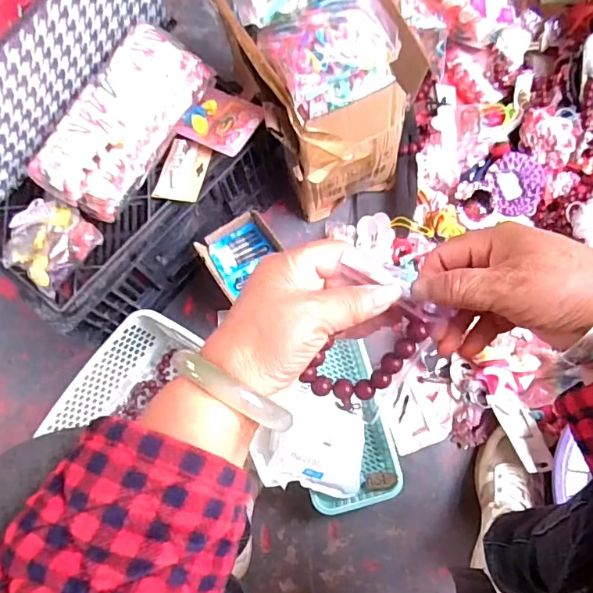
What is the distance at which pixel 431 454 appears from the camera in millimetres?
696

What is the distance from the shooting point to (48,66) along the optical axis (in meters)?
0.59

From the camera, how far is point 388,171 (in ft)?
2.56

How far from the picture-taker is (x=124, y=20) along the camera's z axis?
2.152 feet

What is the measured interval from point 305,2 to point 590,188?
532 mm

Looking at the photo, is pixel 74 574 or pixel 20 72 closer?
pixel 74 574

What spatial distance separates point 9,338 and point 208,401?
70.4 cm

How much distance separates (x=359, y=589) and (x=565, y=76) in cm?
86.7

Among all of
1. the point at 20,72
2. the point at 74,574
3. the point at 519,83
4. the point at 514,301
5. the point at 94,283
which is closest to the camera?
the point at 74,574

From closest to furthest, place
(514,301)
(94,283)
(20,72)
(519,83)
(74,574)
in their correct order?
(74,574) < (514,301) < (20,72) < (94,283) < (519,83)

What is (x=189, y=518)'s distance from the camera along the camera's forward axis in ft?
0.75

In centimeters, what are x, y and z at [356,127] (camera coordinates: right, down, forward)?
(7.8, -20.5, 63.0)

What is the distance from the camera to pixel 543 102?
2.703 feet

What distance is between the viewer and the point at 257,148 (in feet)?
2.40

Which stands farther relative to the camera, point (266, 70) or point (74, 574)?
point (266, 70)

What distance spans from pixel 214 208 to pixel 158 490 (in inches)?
21.85

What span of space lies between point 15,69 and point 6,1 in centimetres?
7.8

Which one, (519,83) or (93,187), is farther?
(519,83)

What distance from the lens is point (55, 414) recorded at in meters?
0.69

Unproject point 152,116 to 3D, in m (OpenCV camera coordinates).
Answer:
(-0.163, -0.205, 0.619)

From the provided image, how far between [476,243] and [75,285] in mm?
518

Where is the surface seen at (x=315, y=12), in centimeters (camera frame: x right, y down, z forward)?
(2.5, -30.9, 58.1)

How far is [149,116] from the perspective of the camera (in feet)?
2.03
